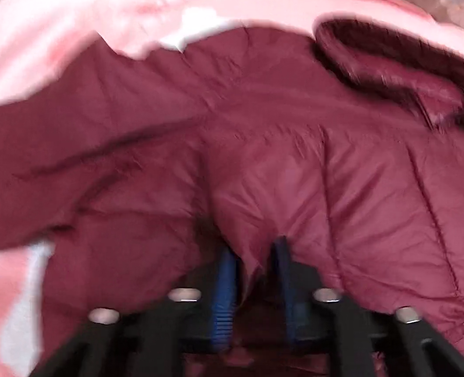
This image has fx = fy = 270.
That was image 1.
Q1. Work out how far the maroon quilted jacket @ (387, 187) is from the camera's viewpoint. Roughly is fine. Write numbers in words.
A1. fifteen centimetres

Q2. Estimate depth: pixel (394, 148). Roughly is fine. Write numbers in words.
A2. seventeen centimetres

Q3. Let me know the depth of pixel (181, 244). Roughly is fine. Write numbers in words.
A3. thirteen centimetres

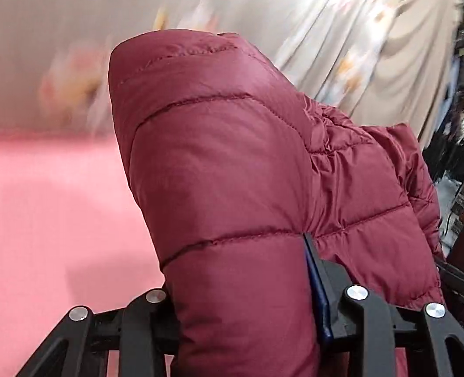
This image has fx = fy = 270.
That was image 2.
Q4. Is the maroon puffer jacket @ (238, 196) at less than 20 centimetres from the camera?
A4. yes

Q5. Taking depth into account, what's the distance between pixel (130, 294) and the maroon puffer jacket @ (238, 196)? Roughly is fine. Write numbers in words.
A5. thirty-six centimetres

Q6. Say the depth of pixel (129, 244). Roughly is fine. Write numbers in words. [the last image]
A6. forty-six centimetres

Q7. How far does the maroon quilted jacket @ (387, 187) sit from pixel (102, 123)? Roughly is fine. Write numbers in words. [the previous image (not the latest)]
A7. nineteen centimetres

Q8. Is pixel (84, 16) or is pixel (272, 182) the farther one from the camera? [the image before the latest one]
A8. pixel (84, 16)

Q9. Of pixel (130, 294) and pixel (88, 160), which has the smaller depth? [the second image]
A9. pixel (130, 294)

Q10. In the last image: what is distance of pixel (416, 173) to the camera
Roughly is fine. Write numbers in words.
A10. nineteen centimetres

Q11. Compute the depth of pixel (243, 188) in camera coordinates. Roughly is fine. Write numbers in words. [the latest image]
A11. nine centimetres

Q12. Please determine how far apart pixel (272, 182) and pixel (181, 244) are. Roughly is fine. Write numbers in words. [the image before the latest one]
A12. six centimetres

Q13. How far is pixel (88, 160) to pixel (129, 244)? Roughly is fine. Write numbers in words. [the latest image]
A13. twenty-eight centimetres

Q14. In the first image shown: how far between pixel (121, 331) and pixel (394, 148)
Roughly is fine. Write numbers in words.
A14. nineteen centimetres

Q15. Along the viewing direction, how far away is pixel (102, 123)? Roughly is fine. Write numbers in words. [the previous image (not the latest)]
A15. seventeen centimetres

